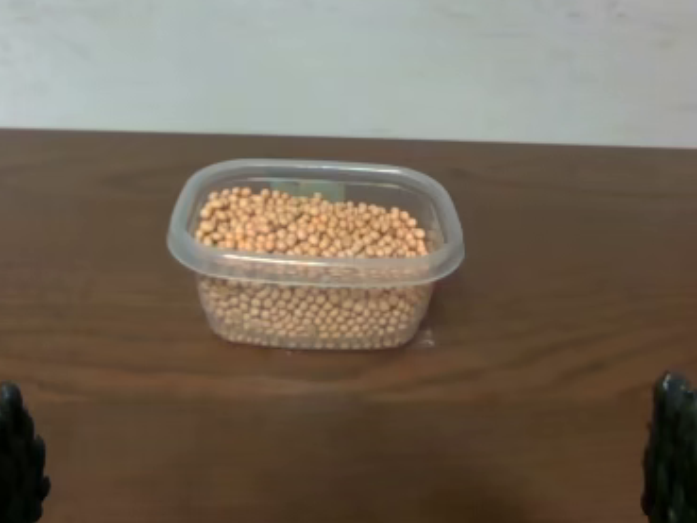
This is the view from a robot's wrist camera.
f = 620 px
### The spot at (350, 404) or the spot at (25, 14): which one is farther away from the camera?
The spot at (25, 14).

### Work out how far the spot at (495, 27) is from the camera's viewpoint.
57.6 centimeters.

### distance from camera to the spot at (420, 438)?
30.7 centimeters.

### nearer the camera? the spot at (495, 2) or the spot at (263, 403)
The spot at (263, 403).

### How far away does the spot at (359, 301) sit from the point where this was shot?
32.5 centimeters.

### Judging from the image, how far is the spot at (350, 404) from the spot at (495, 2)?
41.9 centimeters.

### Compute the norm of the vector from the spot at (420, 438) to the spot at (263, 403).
8.2 centimeters.

